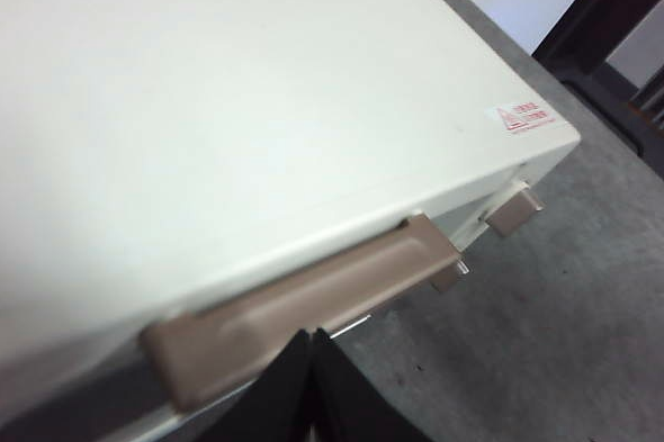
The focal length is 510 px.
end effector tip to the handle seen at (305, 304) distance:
5.5 centimeters
